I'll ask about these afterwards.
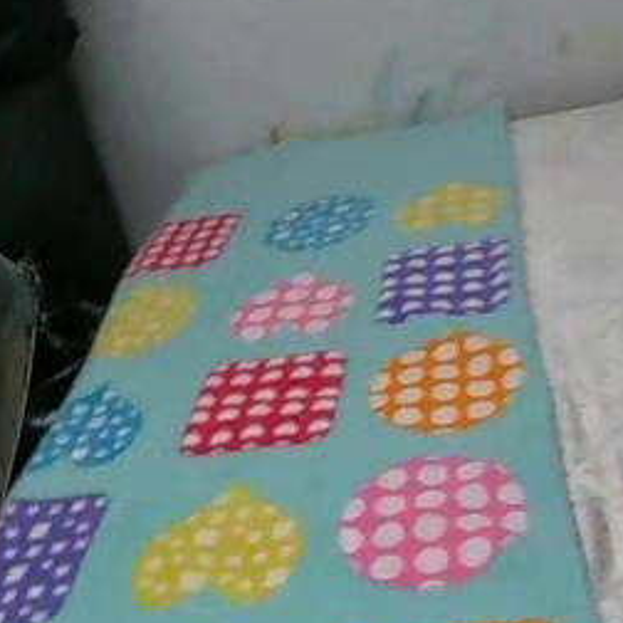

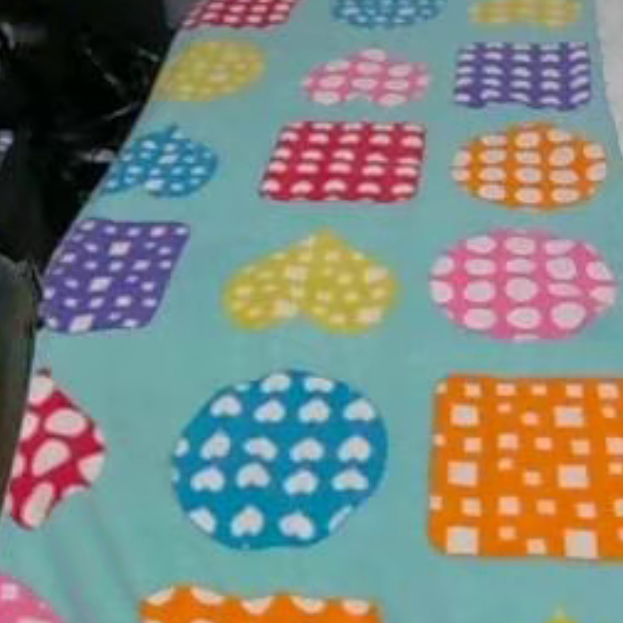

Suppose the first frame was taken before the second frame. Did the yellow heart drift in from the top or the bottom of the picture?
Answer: the bottom
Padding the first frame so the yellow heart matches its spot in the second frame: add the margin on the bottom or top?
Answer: bottom
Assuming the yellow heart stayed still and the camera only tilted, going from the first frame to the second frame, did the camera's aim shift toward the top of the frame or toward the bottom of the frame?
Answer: toward the bottom of the frame
